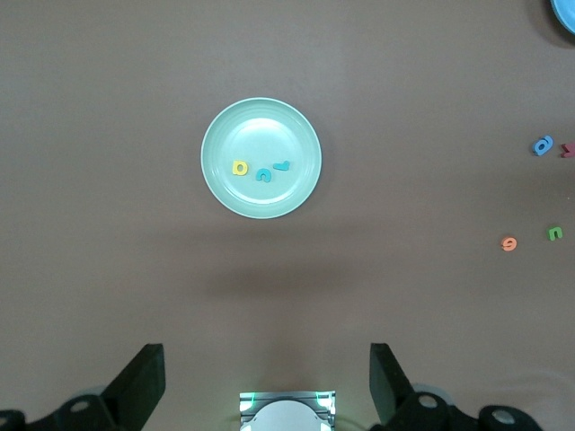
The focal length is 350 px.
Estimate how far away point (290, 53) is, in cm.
56.4
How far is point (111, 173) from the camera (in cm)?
59.6
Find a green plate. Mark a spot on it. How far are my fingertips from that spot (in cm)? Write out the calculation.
Where the fingertips would meet: at (268, 351), depth ~ 16.4 cm
Green plate: at (260, 145), depth ~ 58.9 cm
Ahead = object depth - fingertip depth = 58.9 - 16.4 = 42.5 cm
Right of the fingertips ~ -3.9 cm
Down from the fingertips ~ -18.7 cm
Straight-line distance = sqrt(ahead**2 + right**2 + down**2) = sqrt(42.5**2 + (-3.9)**2 + (-18.7)**2) = 46.6 cm
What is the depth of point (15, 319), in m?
0.650
